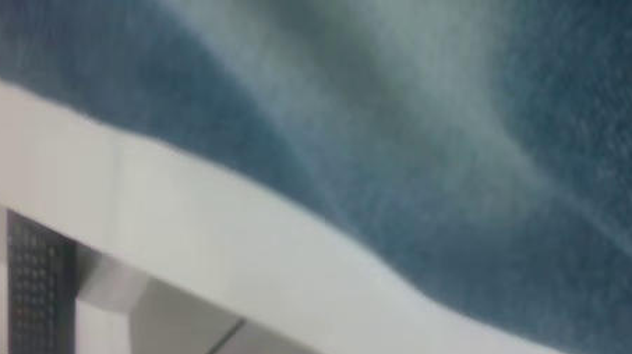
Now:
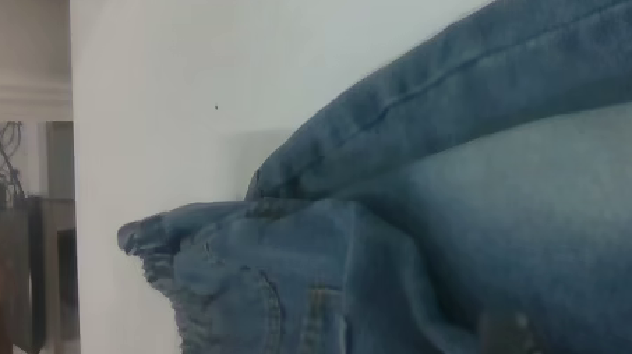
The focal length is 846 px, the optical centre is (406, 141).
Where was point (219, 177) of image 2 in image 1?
out of view
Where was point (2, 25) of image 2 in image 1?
out of view
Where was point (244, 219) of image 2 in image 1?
out of view
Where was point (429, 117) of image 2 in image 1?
out of view
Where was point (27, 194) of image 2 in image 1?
out of view
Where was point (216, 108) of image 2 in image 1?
out of view
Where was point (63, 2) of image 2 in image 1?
out of view
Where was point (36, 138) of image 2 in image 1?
out of view
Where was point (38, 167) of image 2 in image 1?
out of view
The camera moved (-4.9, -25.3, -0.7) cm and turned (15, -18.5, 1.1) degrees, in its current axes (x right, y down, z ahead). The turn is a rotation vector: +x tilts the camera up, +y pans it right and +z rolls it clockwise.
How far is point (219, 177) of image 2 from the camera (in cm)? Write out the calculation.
Same point in image 1: out of view, so can't triangulate
Estimated depth ≈ 52.0 cm
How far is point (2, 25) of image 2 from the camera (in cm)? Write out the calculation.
Same point in image 1: out of view, so can't triangulate
Estimated depth ≈ 85.7 cm
